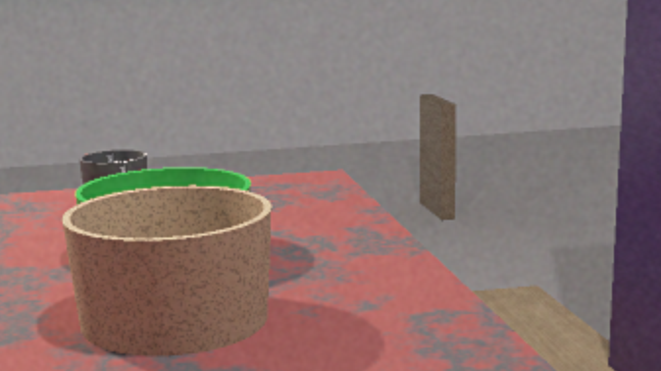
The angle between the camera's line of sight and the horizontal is 14 deg.
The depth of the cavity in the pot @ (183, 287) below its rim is 67 mm.
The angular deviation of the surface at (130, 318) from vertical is 4 deg.
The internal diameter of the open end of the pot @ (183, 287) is 116 mm.
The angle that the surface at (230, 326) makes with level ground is 86 deg.
